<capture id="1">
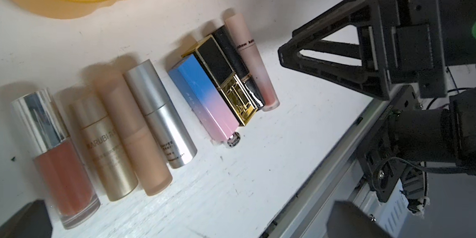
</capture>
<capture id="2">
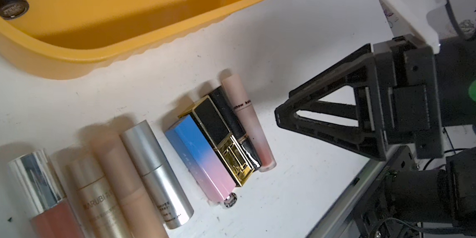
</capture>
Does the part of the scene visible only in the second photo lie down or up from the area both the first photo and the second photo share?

up

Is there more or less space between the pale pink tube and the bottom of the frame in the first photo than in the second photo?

more

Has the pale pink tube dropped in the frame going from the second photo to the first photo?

no

